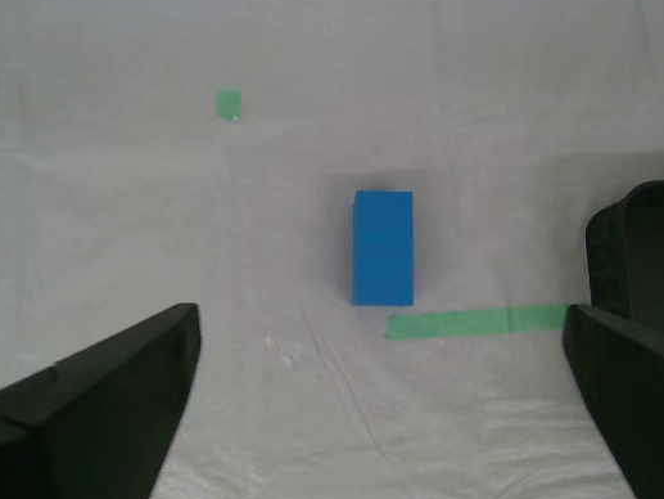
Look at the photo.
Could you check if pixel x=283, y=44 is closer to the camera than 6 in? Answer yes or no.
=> No.
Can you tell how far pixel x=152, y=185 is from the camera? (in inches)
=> 15.2 in.
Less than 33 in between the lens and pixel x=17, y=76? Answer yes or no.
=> Yes.
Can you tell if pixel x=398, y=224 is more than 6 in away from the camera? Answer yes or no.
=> Yes.
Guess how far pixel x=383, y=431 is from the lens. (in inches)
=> 14.2 in.
